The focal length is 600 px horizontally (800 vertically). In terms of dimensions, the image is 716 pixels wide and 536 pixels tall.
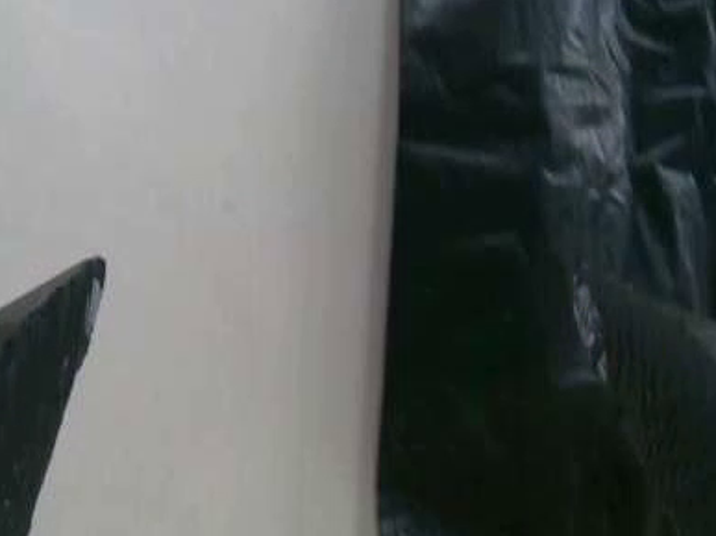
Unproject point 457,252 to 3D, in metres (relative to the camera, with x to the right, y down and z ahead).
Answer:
(0.068, -0.008, 0.436)

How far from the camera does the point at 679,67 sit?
45.3cm

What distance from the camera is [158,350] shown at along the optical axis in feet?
1.428

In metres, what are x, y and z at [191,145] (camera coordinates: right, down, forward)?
(-0.121, -0.067, 0.427)

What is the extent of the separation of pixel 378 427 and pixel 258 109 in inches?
8.15

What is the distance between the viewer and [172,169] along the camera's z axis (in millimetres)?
425

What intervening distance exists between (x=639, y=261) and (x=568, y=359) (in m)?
0.072

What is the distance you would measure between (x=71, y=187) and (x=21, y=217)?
0.039 meters

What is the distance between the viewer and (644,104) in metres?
0.447

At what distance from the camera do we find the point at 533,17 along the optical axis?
1.384ft

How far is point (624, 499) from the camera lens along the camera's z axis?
46.8 centimetres

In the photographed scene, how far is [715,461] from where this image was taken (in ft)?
0.295

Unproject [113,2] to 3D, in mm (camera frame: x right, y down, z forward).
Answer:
(-171, -139, 404)

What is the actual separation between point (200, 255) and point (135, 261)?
4.7cm

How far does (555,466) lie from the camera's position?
0.453 m

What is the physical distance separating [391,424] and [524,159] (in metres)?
0.168

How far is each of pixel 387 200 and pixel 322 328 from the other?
8.8 cm

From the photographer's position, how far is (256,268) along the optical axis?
0.447 m
